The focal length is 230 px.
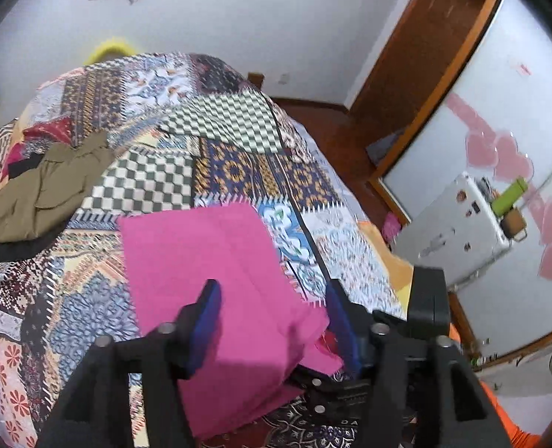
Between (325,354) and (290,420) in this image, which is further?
(325,354)

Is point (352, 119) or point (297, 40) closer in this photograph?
point (297, 40)

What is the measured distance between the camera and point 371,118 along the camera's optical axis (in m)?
1.873

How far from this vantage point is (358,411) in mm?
112

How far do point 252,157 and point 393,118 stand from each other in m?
1.826

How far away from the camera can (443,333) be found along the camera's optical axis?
0.304 feet

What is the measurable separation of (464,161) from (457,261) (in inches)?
22.24

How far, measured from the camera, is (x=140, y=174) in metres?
0.274

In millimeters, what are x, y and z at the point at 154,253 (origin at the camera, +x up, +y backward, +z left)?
(-30, -208, 123)

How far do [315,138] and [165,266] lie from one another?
1.651 metres

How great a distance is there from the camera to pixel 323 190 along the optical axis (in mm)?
443

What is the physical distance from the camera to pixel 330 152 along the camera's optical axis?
1.587 meters

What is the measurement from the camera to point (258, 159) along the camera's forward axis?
44.7 cm

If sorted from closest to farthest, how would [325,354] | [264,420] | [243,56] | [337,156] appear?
1. [264,420]
2. [325,354]
3. [243,56]
4. [337,156]

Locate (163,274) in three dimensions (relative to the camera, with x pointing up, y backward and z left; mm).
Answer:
(-49, -197, 108)

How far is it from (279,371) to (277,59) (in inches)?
71.53

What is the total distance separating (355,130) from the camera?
1.944 meters

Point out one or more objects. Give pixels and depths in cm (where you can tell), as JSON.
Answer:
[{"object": "patchwork bed", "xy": [235, 136], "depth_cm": 45.6}, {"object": "pink pants", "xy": [215, 274]}, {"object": "white appliance", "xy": [454, 232], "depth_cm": 70.4}]
